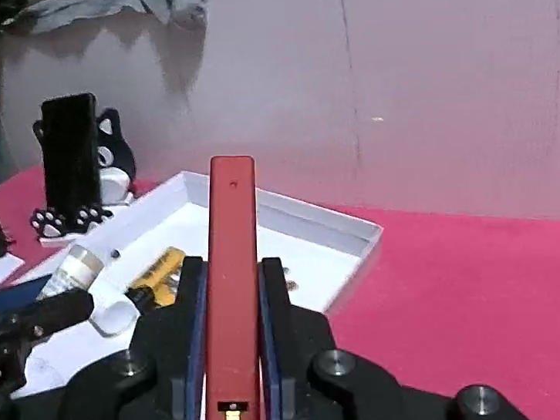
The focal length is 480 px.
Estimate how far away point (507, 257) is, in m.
0.362
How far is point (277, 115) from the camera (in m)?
0.495
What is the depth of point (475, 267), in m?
0.366
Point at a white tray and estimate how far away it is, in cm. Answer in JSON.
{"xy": [327, 250], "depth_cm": 43.7}
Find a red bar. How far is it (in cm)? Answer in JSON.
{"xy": [233, 395], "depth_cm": 9.0}
